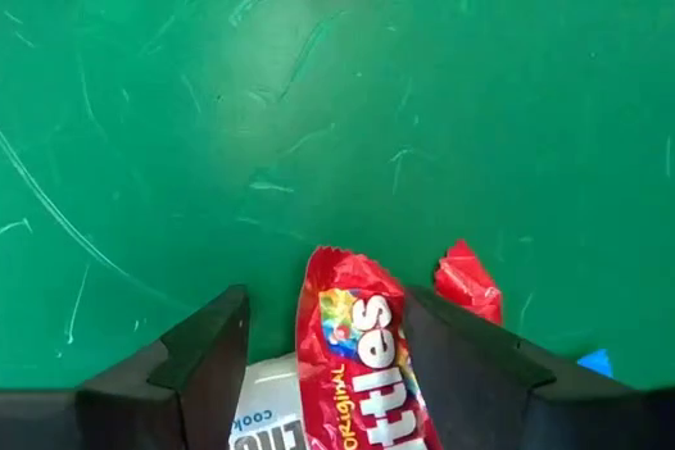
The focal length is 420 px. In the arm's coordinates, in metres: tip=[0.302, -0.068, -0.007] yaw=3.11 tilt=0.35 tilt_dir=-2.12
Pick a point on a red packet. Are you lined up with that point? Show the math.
Red packet: at (368, 423)
Spot straight below the gripper: (331, 306)
Error right in the picture ≈ 0.007 m
Error up in the picture ≈ -0.027 m
Picture right, in the arm's axes = (cos(yaw), sin(yaw)) = (cos(3.11), sin(3.11)) = (-1.000, 0.032)
Picture up, in the arm's axes = (-sin(yaw), cos(yaw)) = (-0.032, -1.000)
Move = error right * picture right + error up * picture up = 0.007 * (-1.000, 0.032) + (-0.027) * (-0.032, -1.000) = (-0.006, 0.027) m
Goal = tip + move = (0.302, -0.068) + (-0.006, 0.027) = (0.296, -0.041) m
Distance to move = sqrt((-0.006)^2 + 0.027^2) = 0.028 m
Lined up (within 0.02 m)? 0.028 >= 0.02, so no
